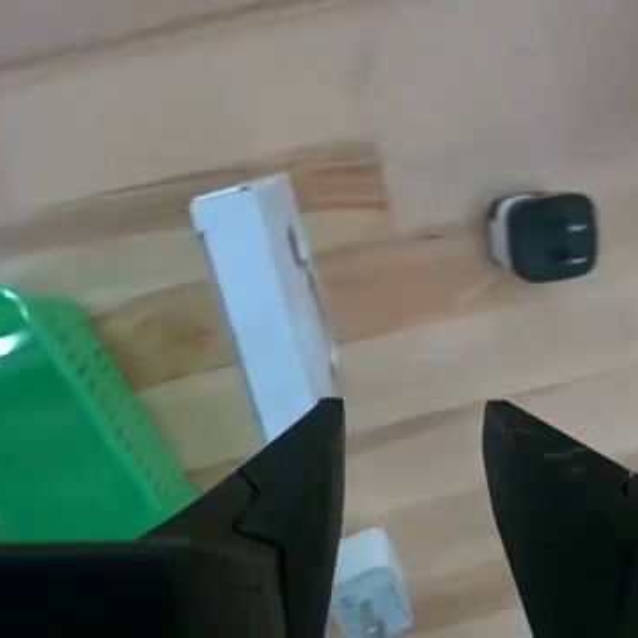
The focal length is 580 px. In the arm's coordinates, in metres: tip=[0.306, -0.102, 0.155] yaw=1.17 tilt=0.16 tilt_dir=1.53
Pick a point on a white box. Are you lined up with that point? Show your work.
White box: at (266, 334)
Where the gripper would land: (336, 271)
Offset right in the picture ≈ -0.028 m
Offset up in the picture ≈ 0.008 m, after correcting for the viewing angle (in raw pixels, the point is below the landing spot)
Picture right, in the arm's axes = (cos(yaw), sin(yaw)) = (cos(1.17), sin(1.17)) = (0.390, 0.921)
Picture up, in the arm's axes = (-sin(yaw), cos(yaw)) = (-0.921, 0.390)
Move = offset right · picture right + offset up · picture up = -0.028 · (0.390, 0.921) + 0.008 · (-0.921, 0.390) = (-0.018, -0.023) m
New position = tip + move = (0.306, -0.102) + (-0.018, -0.023) = (0.288, -0.125) m
Length of the move = √((-0.018)² + (-0.023)²) = 0.029 m
Lined up (within 0.02 m)? 0.029 ≥ 0.02, so no
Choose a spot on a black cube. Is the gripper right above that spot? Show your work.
Black cube: at (543, 238)
Where the gripper would land: (336, 271)
Offset right in the picture ≈ 0.073 m
Offset up in the picture ≈ 0.019 m
Picture right, in the arm's axes = (cos(yaw), sin(yaw)) = (cos(1.17), sin(1.17)) = (0.390, 0.921)
Picture up, in the arm's axes = (-sin(yaw), cos(yaw)) = (-0.921, 0.390)
Move = offset right · picture right + offset up · picture up = 0.073 · (0.390, 0.921) + 0.019 · (-0.921, 0.390) = (0.011, 0.075) m
New position = tip + move = (0.306, -0.102) + (0.011, 0.075) = (0.317, -0.027) m
Length of the move = √(0.011² + 0.075²) = 0.076 m
Lined up (within 0.02 m)? 0.076 ≥ 0.02, so no
